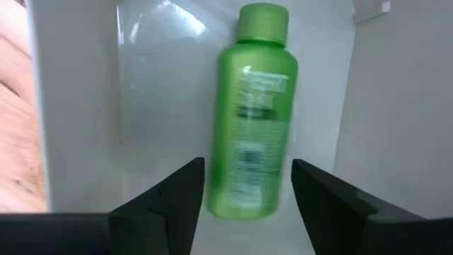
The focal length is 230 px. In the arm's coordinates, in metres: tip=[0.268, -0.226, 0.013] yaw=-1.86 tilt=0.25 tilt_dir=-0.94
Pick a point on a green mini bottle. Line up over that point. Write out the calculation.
Green mini bottle: pixel (255, 112)
Spot straight below the gripper: (249, 167)
Offset right in the image ≈ 0.001 m
Offset up in the image ≈ 0.027 m
Image right, in the arm's axes = (cos(yaw), sin(yaw)) = (cos(-1.86), sin(-1.86)) = (-0.285, -0.958)
Image up, in the arm's axes = (-sin(yaw), cos(yaw)) = (0.958, -0.285)
Move = offset right × image right + offset up × image up = 0.001 × (-0.285, -0.958) + 0.027 × (0.958, -0.285) = (0.026, -0.009) m
New position = tip + move = (0.268, -0.226) + (0.026, -0.009) = (0.294, -0.235) m
Length of the move = √(0.026² + (-0.009)²) = 0.028 m
Already lined up (within 0.02 m)? 0.028 ≥ 0.02, so no
